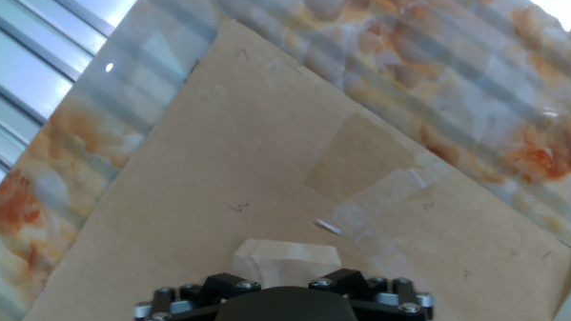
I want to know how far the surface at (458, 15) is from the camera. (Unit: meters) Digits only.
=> 0.299
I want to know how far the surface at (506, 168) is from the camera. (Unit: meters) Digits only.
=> 0.294
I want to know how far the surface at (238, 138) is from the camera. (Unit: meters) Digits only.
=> 0.297
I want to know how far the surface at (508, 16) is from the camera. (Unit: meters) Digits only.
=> 0.298
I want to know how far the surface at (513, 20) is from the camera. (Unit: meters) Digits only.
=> 0.298
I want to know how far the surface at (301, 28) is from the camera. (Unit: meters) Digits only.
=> 0.303
